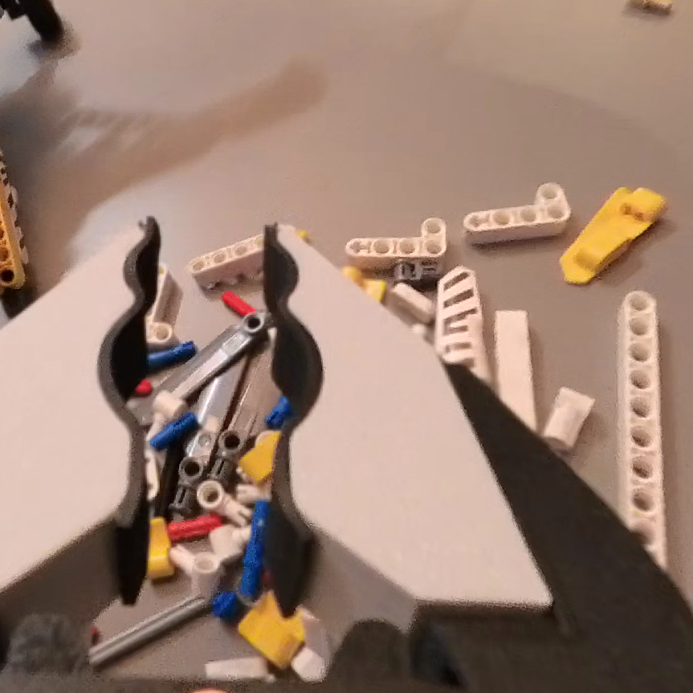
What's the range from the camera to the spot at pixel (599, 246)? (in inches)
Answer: Around 8.4 inches.
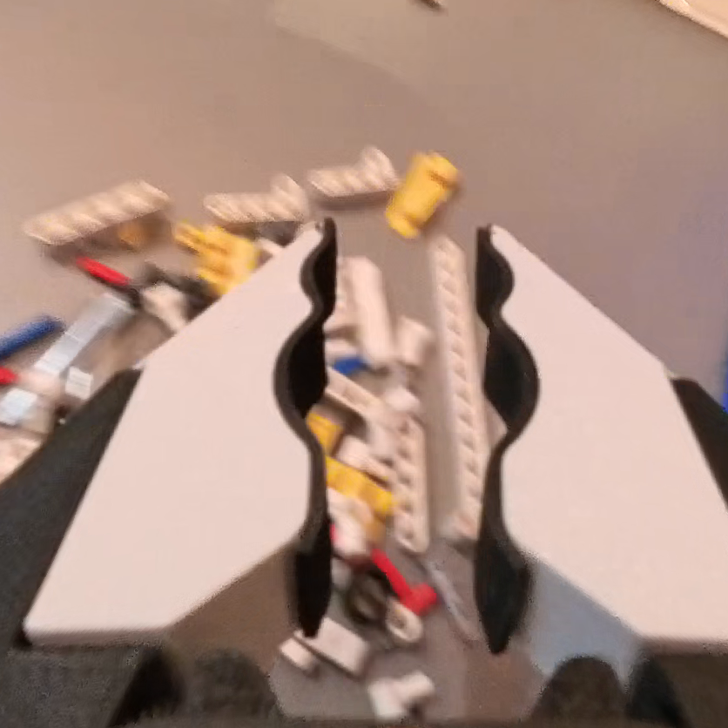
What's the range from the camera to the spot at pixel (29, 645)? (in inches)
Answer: Around 2.7 inches.
